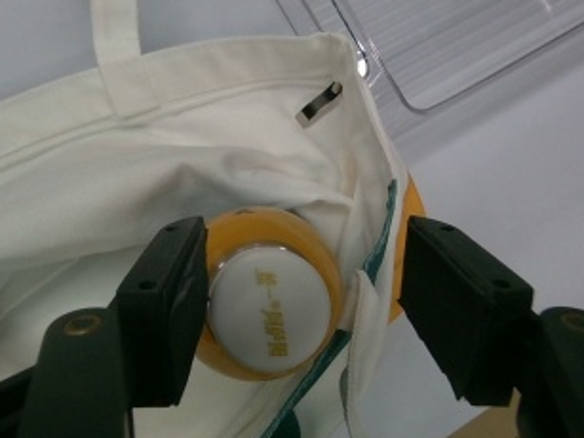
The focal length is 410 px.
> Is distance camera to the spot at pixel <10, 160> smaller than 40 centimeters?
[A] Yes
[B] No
A
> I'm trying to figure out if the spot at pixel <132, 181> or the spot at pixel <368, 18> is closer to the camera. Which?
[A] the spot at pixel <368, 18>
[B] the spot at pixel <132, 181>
B
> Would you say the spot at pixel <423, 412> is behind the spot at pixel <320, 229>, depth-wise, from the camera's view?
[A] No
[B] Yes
B
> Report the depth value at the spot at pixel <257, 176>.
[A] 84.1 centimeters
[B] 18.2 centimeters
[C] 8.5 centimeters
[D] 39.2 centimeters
B
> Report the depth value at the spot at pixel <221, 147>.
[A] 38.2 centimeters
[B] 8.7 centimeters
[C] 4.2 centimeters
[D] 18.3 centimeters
D
